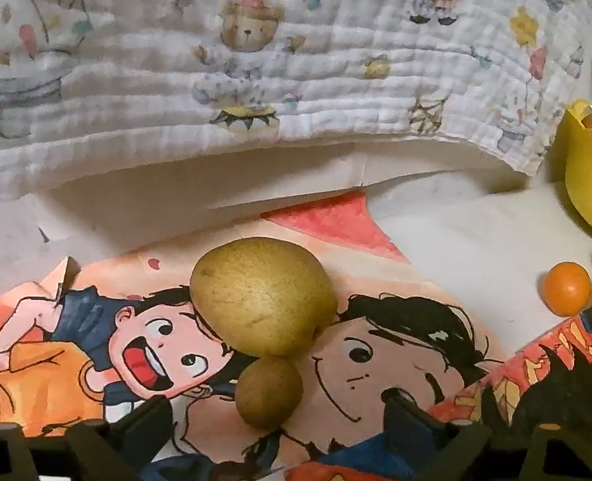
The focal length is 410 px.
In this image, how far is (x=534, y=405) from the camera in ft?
0.53

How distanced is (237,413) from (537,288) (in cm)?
21.4

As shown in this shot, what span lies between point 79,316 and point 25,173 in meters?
0.11

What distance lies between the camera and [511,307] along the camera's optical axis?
0.23 metres

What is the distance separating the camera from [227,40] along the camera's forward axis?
166 mm

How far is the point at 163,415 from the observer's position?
119 millimetres

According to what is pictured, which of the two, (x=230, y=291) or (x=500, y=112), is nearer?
(x=230, y=291)

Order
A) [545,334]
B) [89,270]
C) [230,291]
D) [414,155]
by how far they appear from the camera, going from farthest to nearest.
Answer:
1. [414,155]
2. [89,270]
3. [545,334]
4. [230,291]

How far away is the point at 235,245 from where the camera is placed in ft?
0.59

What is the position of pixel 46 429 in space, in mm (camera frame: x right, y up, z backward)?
(-112, -80, -140)

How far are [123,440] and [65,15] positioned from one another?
13.9cm

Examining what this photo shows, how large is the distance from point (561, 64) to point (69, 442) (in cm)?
37.3

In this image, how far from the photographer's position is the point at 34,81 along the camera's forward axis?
0.10m

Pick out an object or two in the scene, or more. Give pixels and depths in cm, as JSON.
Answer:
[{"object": "larger green pear", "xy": [264, 296], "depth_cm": 16.3}, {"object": "small brown fruit", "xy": [269, 392], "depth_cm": 15.0}, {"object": "cartoon poster", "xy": [18, 362], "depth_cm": 16.7}]

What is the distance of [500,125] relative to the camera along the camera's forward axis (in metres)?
0.26

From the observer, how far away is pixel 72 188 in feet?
0.57

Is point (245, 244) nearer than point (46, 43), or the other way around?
point (46, 43)

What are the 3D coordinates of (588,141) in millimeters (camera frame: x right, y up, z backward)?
(245, 94, -269)
